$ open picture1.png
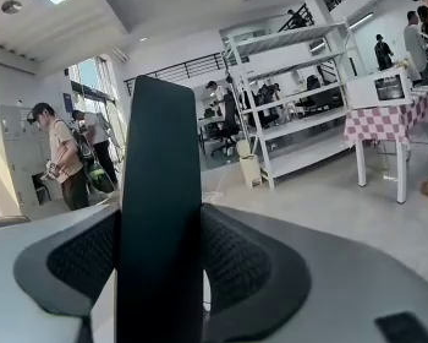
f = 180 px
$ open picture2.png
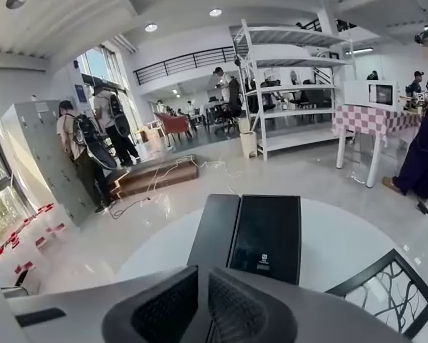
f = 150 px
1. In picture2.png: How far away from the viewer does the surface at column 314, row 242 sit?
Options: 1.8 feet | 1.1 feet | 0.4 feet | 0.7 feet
0.7 feet
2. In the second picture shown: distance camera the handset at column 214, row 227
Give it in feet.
0.5 feet
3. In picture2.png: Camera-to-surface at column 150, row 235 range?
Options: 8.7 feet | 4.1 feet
4.1 feet
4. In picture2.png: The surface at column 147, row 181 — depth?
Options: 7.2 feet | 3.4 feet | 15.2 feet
7.2 feet
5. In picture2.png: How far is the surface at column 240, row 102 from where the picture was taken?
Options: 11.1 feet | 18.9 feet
11.1 feet
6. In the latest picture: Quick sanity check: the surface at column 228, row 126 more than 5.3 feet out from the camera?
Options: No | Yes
Yes
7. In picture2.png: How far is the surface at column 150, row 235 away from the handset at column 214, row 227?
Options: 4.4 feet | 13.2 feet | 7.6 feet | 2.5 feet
4.4 feet
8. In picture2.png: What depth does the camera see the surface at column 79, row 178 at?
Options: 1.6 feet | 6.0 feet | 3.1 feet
6.0 feet
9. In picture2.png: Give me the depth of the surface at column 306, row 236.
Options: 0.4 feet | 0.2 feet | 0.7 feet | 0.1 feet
0.7 feet
